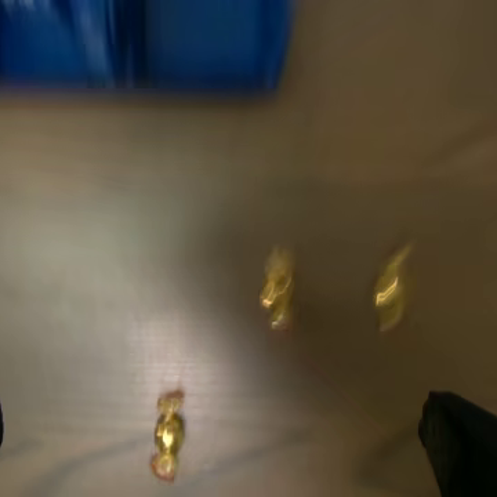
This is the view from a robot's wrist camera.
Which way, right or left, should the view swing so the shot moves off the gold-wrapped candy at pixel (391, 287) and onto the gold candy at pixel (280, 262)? left
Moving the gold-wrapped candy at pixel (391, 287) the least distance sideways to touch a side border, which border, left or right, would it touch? right
